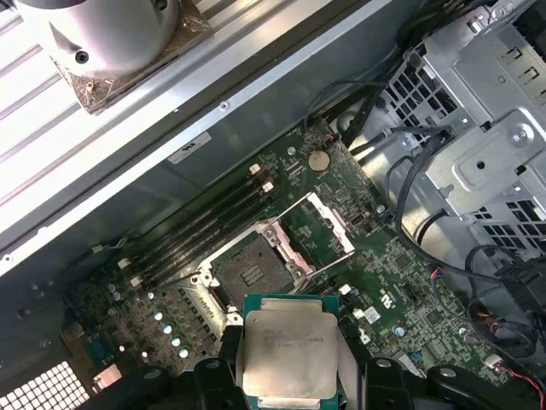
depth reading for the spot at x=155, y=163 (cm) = 18
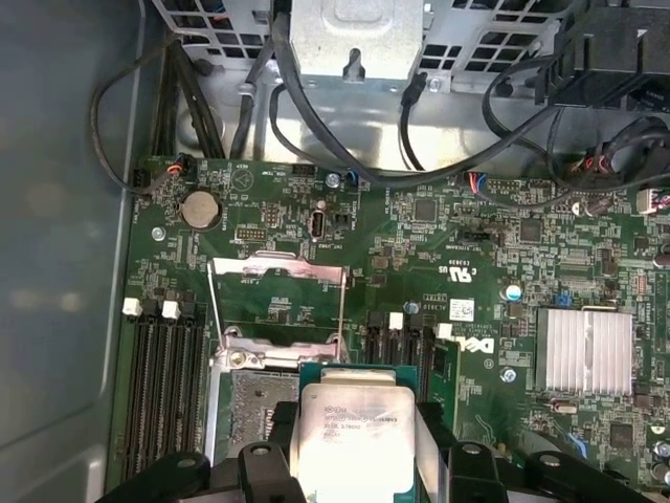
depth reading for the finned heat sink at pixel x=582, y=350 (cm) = 21
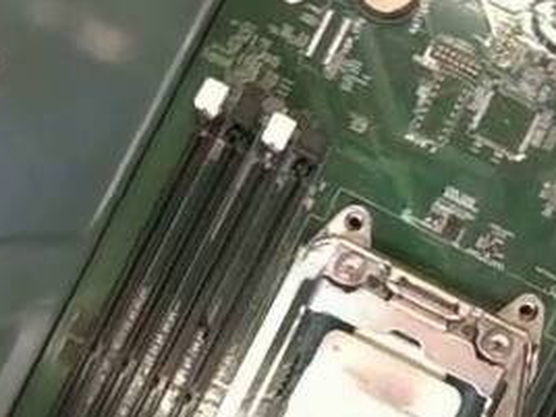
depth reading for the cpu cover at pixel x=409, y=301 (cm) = 23
